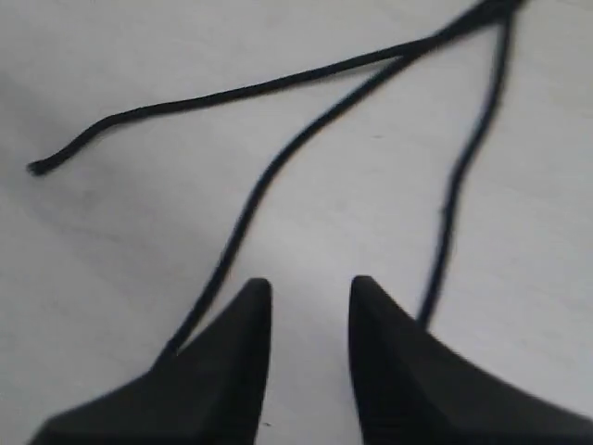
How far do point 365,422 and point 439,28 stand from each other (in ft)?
0.895

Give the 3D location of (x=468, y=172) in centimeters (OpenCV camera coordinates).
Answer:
(10.0, -1.8, 26.6)

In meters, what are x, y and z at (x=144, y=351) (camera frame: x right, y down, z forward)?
(-0.090, 0.088, 0.274)

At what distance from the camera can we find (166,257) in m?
0.292

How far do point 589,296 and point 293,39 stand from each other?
242 mm

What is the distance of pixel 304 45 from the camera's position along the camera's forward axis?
324 mm

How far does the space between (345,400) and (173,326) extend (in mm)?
109

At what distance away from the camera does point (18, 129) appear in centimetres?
35.7

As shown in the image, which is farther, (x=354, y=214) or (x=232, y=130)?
(x=232, y=130)

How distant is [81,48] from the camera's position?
0.373 m

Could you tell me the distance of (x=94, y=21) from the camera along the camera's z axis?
14.98 inches

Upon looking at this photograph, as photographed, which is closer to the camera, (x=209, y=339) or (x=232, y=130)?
(x=209, y=339)

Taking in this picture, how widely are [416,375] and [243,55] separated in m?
0.301

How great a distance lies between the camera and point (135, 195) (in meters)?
0.313

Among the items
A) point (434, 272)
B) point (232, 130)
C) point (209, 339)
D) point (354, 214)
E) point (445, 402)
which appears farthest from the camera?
point (232, 130)

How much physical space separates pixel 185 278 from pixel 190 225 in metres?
0.034

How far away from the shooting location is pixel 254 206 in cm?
28.9

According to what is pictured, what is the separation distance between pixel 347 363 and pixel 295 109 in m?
0.164

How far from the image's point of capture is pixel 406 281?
9.99 inches

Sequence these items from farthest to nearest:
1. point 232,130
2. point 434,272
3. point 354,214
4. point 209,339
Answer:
point 232,130 > point 354,214 > point 434,272 > point 209,339

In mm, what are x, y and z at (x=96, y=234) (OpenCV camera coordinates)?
(-134, 21, 309)

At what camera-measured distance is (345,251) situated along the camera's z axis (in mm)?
267
